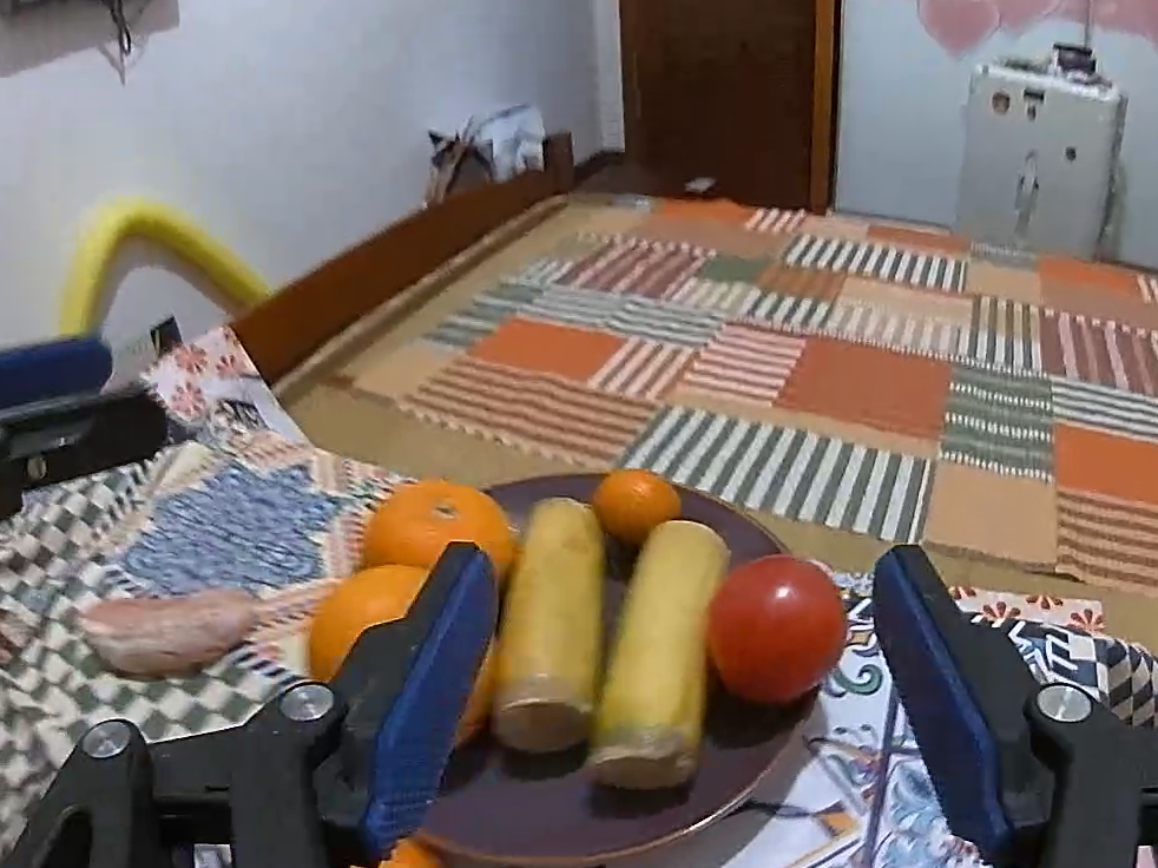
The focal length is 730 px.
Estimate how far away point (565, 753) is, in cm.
22.9
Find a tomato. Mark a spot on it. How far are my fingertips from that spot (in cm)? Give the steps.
Where the fingertips would meet: pixel (685, 582), depth ≈ 12.9 cm
Tomato: pixel (775, 618), depth ≈ 21.9 cm
Ahead = object depth − fingertip depth = 21.9 − 12.9 = 9.0 cm
Right of the fingertips ≈ 2.9 cm
Down from the fingertips ≈ 3.8 cm
Total distance = √(ahead² + right² + down²) = √(9.0² + 2.9² + 3.8²) = 10.2 cm
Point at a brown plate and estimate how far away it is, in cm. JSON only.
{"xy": [507, 809], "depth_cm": 20.3}
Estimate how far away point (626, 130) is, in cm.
286.8
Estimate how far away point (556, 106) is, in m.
2.516
